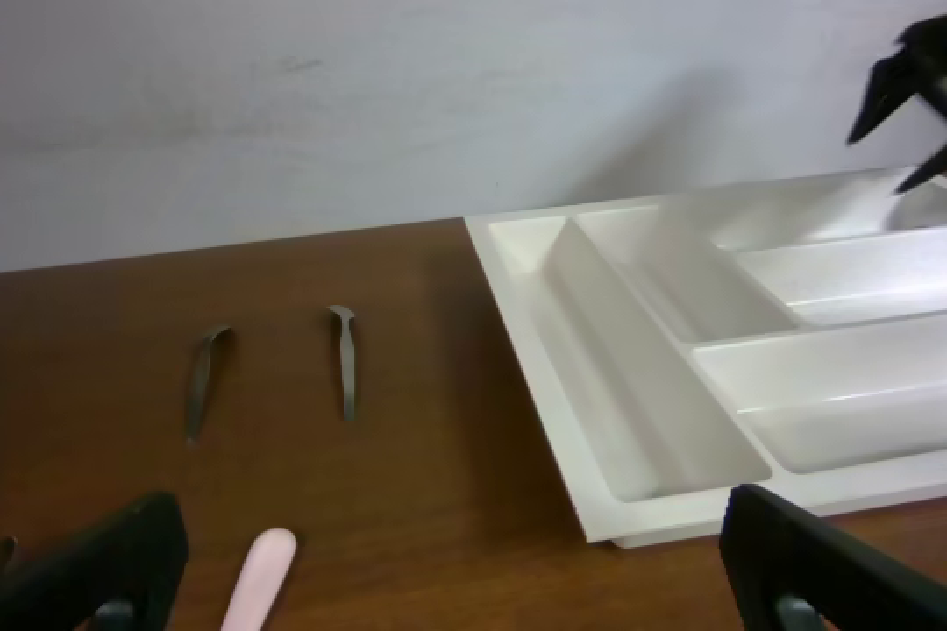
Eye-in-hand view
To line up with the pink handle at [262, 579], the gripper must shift left.
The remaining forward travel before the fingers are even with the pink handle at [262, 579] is 114 mm.
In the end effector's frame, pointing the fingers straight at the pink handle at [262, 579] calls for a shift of 92 mm left and 156 mm down.
